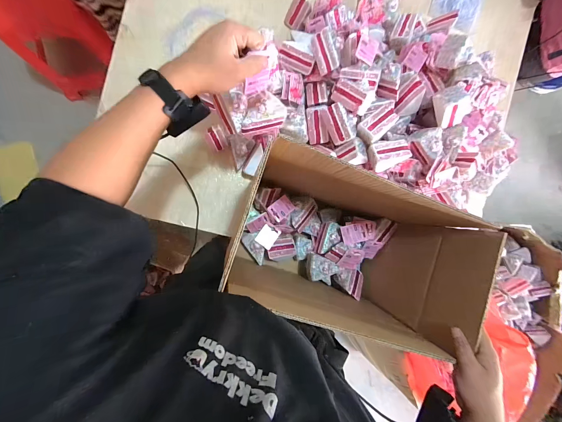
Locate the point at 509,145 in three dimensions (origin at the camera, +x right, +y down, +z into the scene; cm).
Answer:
(61.7, -17.6, 71.4)

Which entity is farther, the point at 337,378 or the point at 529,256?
the point at 529,256

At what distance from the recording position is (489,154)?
75.4cm

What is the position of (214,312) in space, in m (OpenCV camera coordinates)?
(-0.066, 0.100, 0.260)

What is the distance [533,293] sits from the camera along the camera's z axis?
46.80 inches

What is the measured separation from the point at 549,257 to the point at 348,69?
114.9 centimetres

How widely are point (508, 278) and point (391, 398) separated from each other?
1.01 m

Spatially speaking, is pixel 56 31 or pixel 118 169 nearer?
pixel 118 169

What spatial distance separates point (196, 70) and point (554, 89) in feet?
5.08

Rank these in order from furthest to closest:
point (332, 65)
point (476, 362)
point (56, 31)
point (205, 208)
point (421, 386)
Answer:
point (56, 31), point (421, 386), point (205, 208), point (332, 65), point (476, 362)

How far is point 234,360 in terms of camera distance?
20.8 cm

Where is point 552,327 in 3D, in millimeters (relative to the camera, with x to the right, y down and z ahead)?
(1167, 501, 1135)

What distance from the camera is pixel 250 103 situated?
0.47 m

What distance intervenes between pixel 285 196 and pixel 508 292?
111.7cm

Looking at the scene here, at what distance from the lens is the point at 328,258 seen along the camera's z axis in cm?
66.3

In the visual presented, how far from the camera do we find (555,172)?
185.1cm

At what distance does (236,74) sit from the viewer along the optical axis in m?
0.37

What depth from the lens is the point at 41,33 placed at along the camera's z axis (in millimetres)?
1051

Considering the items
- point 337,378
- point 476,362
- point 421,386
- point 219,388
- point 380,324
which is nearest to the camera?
point 219,388

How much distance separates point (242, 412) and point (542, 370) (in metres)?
1.66

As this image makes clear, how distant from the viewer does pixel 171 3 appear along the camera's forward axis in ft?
2.31

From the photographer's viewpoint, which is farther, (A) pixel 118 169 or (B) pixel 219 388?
(A) pixel 118 169

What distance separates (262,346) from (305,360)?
0.04 m
